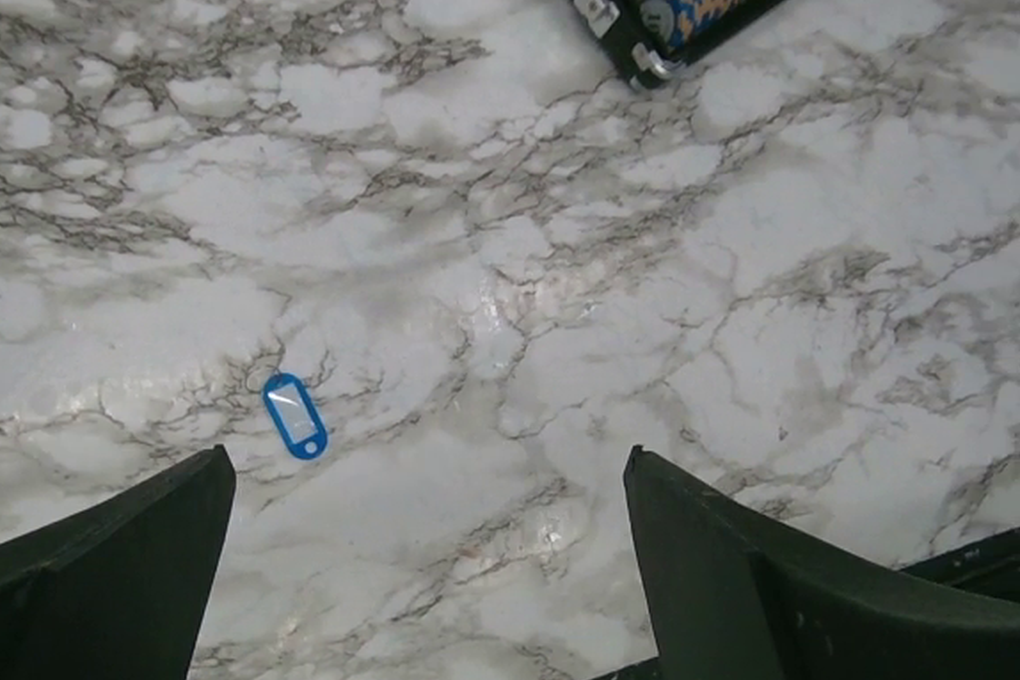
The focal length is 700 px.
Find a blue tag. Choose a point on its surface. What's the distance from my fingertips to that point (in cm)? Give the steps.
Where the fingertips would meet: pixel (428, 469), depth ~ 14.9 cm
Blue tag: pixel (288, 403), depth ~ 37.0 cm
Forward = object depth - fingertip depth = 37.0 - 14.9 = 22.1 cm
Right of the fingertips ~ -8.4 cm
Down from the fingertips ~ -0.7 cm
Total distance = sqrt(forward**2 + right**2 + down**2) = sqrt(22.1**2 + (-8.4)**2 + (-0.7)**2) = 23.7 cm
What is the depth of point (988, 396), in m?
0.492
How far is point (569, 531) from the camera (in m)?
0.407
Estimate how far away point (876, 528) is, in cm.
46.0
